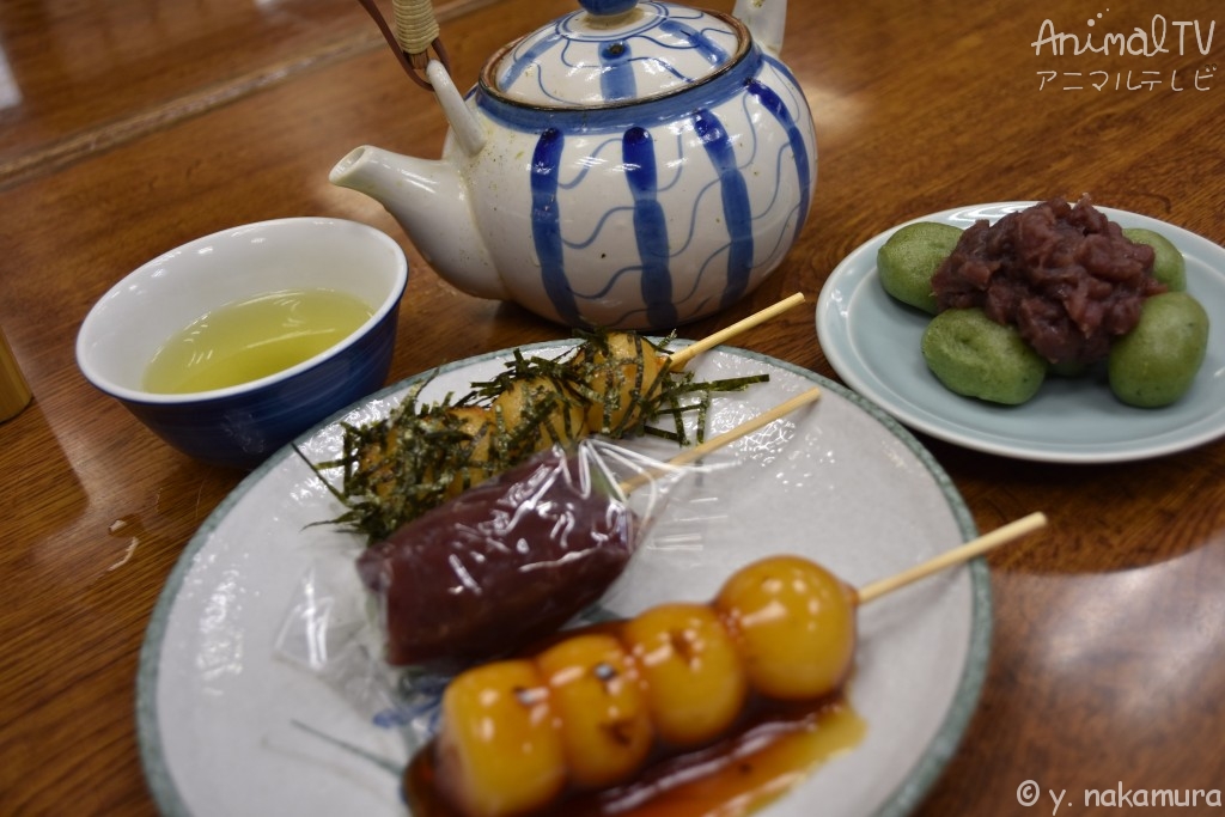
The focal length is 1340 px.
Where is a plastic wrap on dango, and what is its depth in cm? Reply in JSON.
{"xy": [477, 578], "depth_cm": 34.2}
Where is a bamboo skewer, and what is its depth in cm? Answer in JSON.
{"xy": [729, 436], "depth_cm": 39.2}
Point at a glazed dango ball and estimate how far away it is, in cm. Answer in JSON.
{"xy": [687, 671], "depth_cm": 32.6}
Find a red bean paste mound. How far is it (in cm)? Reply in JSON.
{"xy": [1052, 276], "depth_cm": 40.5}
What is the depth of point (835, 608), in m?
0.332
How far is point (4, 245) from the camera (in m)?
0.601
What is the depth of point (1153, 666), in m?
0.353
